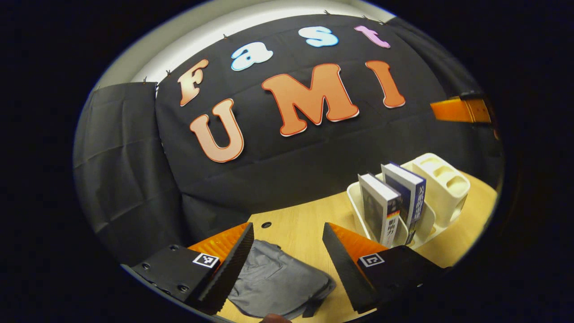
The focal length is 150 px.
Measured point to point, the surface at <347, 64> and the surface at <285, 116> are 41.7 cm apart.
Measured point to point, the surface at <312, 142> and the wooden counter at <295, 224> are 42.4 cm apart.
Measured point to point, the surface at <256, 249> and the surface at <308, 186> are 42.4 cm apart.
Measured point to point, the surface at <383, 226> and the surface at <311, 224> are 38.0 cm apart.
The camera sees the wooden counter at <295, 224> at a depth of 59.1 cm.
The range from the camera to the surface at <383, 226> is 20.8 cm.
